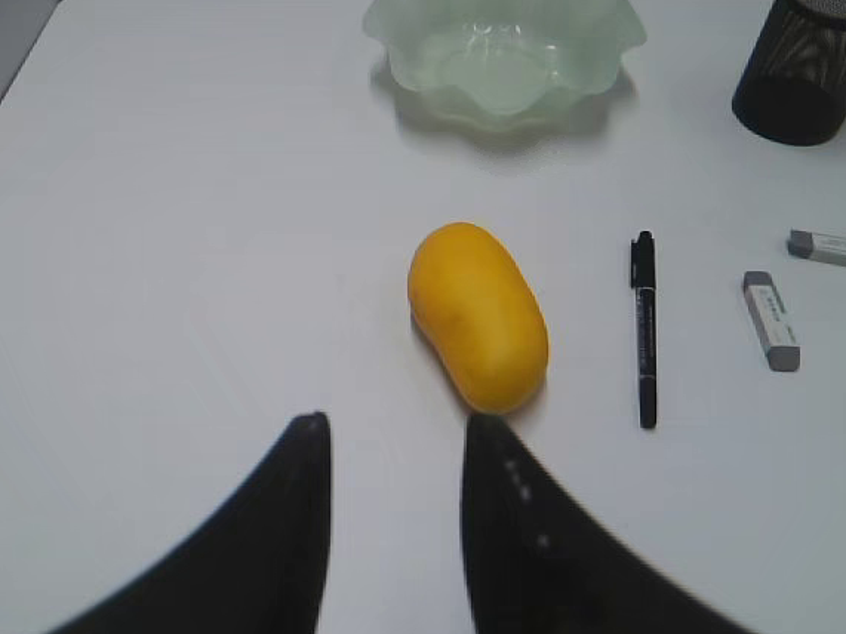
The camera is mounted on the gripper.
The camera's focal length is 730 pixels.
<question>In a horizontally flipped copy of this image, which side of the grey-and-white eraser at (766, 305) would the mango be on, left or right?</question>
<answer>right</answer>
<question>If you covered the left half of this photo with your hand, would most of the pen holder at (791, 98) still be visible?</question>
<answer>yes</answer>
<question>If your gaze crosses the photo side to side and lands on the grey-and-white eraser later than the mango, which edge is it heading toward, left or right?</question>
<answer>right</answer>
